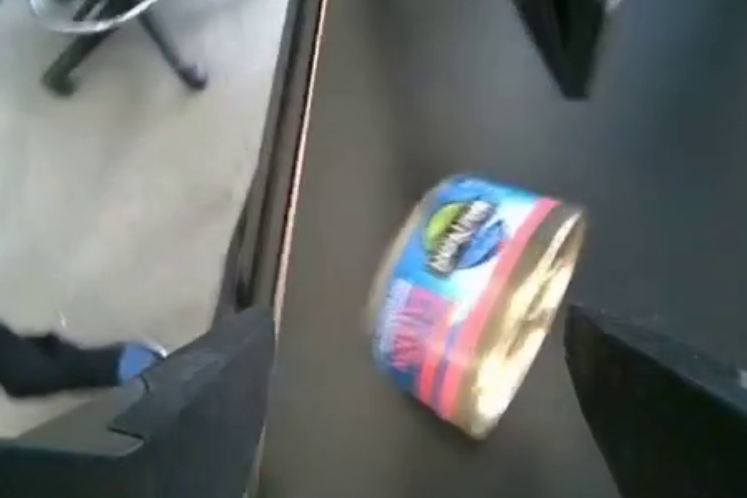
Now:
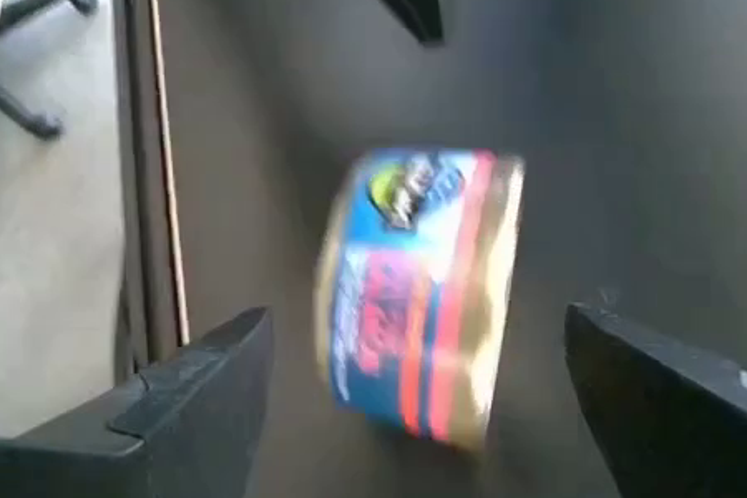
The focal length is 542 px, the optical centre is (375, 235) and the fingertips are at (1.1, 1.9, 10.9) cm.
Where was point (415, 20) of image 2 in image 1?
[563, 77]
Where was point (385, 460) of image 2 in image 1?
[411, 427]
